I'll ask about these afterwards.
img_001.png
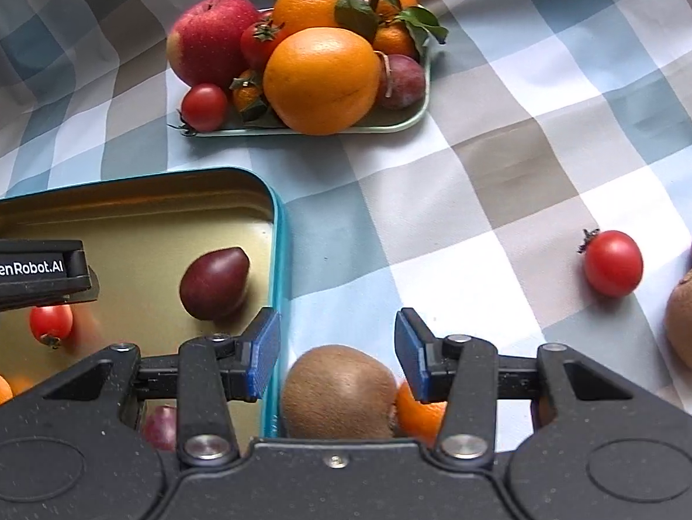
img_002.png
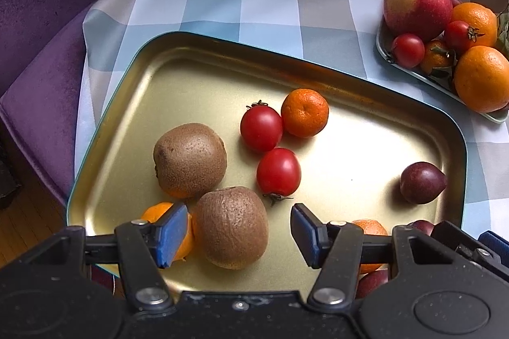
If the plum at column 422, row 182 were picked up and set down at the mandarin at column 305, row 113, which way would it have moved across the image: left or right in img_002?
Left
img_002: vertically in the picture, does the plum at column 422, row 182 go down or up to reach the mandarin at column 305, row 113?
Up
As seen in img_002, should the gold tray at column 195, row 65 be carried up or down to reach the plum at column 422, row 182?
Down
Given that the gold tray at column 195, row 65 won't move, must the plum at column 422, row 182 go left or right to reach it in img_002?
Left
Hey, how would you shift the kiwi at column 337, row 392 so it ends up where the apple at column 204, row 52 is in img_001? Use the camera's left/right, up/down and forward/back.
3 in left, then 7 in up, then 4 in forward
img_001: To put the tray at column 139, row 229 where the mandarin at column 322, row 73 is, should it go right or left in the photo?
Right
